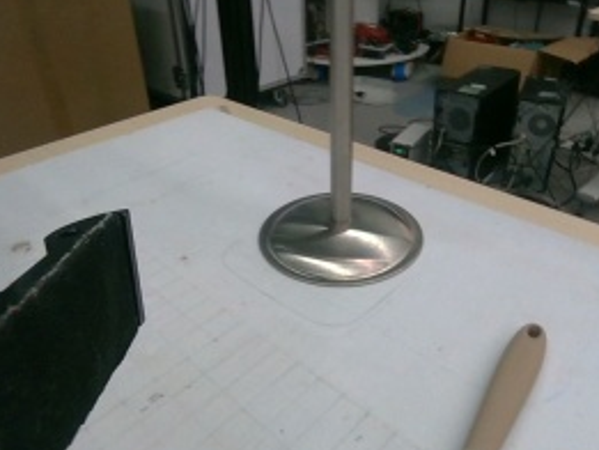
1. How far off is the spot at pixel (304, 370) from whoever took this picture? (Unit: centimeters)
I'd say 32 cm.
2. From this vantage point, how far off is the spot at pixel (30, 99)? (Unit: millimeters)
Approximately 1883 mm.
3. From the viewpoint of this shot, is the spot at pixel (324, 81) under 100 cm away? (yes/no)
no
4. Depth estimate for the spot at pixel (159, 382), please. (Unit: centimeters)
About 32 cm.
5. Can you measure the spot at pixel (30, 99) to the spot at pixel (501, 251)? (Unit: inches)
76 in
